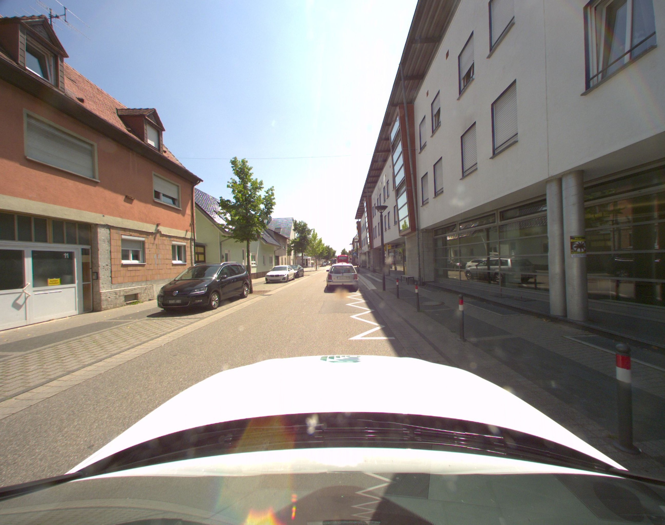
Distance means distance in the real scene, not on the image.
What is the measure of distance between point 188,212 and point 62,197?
7.07m

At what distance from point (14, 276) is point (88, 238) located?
10.3 feet

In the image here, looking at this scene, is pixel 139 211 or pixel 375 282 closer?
pixel 139 211

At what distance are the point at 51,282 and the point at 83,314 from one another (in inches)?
56.2

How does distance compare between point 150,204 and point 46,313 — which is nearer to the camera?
point 46,313

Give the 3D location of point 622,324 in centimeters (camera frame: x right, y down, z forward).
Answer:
(505, 110, 440)

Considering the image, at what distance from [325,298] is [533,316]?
7.01 metres

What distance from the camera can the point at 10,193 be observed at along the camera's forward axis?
6811 millimetres

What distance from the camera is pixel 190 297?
325 inches

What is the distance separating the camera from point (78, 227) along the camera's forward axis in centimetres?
884

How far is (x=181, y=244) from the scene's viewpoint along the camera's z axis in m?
14.4

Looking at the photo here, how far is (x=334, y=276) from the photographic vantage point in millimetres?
12726

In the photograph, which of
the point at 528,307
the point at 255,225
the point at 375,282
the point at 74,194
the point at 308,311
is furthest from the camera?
the point at 375,282

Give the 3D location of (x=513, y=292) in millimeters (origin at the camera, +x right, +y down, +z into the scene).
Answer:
(5538, 961, 7819)

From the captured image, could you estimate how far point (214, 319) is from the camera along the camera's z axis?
7509 millimetres

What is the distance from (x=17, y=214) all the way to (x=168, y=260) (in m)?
6.14

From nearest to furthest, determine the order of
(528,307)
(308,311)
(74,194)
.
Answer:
(528,307), (308,311), (74,194)

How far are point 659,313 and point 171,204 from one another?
18105 millimetres

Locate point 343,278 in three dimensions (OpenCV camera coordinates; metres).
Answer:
(0.30, 0.88, 12.72)

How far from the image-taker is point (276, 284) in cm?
1900

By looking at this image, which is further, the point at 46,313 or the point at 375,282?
the point at 375,282

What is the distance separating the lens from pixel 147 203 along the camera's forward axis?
11.8 meters

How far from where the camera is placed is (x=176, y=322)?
23.4 ft
